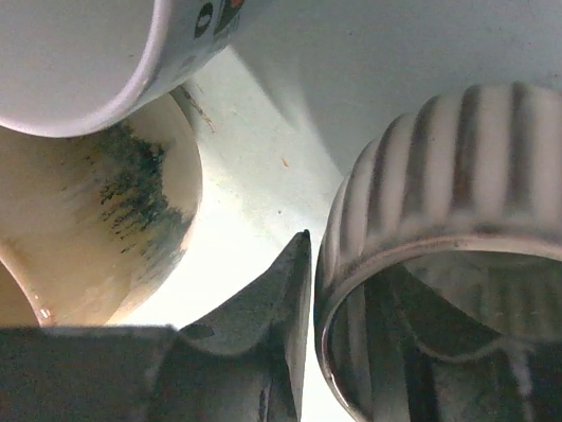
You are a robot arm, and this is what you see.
If you rotated this photo by 180 degrees, would the white mug at (62, 24) be the higher of the two, compared with the tan cup at (40, 223)?
No
Scanning the photo from top to bottom, which of the white mug at (62, 24) or the tan cup at (40, 223) would you reach first?
The white mug
Suppose two copies of the tan cup at (40, 223) slid sideways at the same speed in opposite directions. Which way, right or left, is the one that exits the photo first going?
Left
